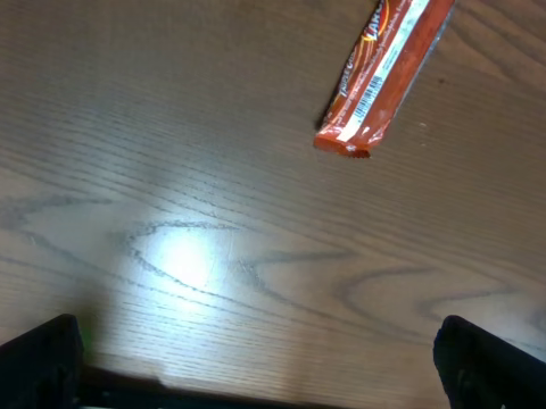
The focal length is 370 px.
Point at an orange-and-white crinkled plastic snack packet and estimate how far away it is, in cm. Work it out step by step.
Position in the image: (403, 32)
Edges: (350, 56), (409, 85)
Span in the image = √((409 - 350)² + (85 - 56)²) = 66 px
Real span ≈ 4.8 cm
Distance = focal length × real span / span in the image = 370 × 4.8 / 66 = 26.9 cm
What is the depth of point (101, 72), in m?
0.264
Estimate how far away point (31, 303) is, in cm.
33.2
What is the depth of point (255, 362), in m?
0.389
